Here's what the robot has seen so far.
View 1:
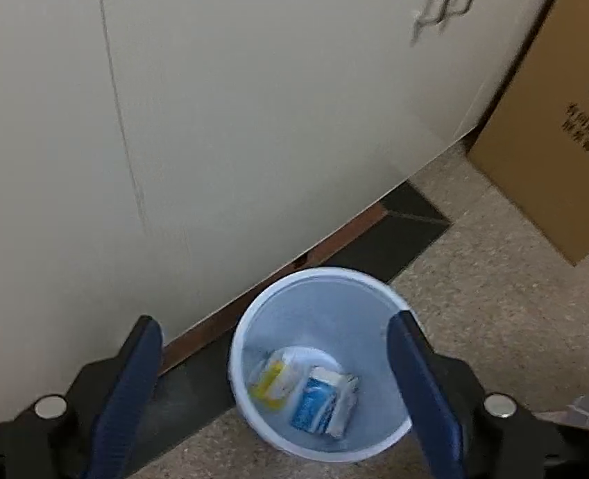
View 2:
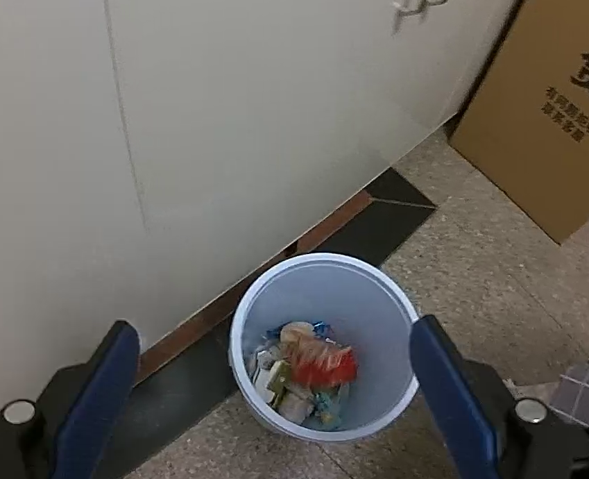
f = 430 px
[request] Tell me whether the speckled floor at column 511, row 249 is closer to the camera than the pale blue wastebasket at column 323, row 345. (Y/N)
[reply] N
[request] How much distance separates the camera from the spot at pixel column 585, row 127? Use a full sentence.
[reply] The scene depth at the spot at pixel column 585, row 127 is 78.9 centimeters.
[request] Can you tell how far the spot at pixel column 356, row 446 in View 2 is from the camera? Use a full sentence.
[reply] The range from the camera to the spot at pixel column 356, row 446 in View 2 is 69.0 centimeters.
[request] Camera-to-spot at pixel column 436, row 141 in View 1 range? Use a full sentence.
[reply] The spot at pixel column 436, row 141 in View 1 appears at a camera distance of 87.1 centimeters.
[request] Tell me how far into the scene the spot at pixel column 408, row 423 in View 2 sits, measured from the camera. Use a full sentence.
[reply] The range from the camera to the spot at pixel column 408, row 423 in View 2 is 72.4 centimeters.
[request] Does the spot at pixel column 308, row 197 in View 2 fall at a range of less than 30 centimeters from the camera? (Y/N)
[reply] N
